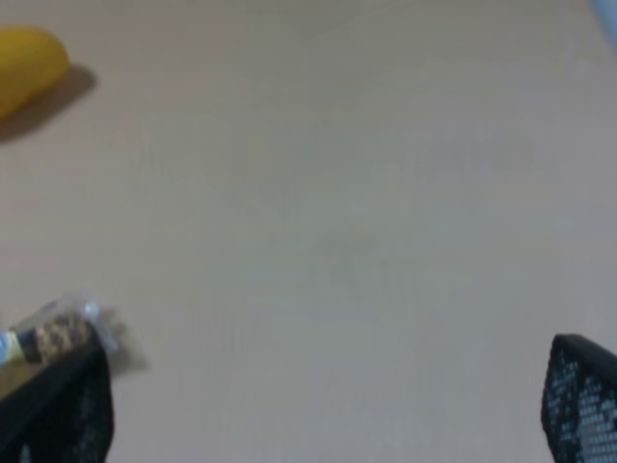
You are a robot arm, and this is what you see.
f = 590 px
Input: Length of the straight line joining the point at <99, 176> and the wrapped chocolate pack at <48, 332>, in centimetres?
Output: 14.5
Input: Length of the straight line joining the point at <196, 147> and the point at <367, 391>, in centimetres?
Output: 23.7
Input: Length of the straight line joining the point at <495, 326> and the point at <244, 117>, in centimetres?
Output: 26.1
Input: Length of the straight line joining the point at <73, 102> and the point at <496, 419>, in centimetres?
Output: 40.7
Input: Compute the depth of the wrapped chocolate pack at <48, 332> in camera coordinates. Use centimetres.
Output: 35.6
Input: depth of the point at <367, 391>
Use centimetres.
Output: 37.8
